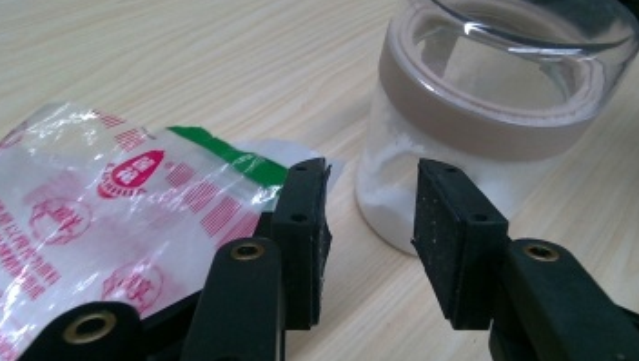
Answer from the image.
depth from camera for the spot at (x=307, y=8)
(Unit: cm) It's 32.0cm away.
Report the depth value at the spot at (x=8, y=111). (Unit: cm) The depth is 23.2cm.
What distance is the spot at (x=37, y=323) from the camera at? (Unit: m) 0.129m, roughly.
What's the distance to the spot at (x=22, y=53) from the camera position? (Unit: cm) The camera is 26.4cm from the spot at (x=22, y=53).
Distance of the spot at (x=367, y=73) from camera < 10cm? no
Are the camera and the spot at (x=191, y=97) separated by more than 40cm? no
